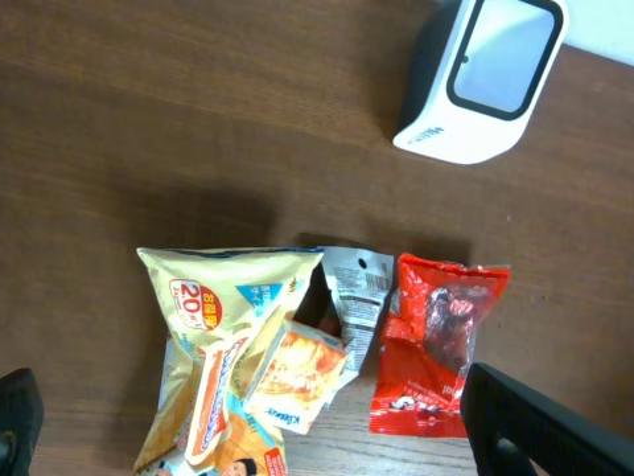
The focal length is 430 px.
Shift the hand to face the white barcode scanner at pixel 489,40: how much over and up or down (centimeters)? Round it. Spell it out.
Right: seventeen centimetres and up: seven centimetres.
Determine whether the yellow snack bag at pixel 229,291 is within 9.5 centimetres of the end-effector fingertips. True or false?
False.
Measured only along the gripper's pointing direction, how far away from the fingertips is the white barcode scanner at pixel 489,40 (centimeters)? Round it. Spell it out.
Twenty-eight centimetres.
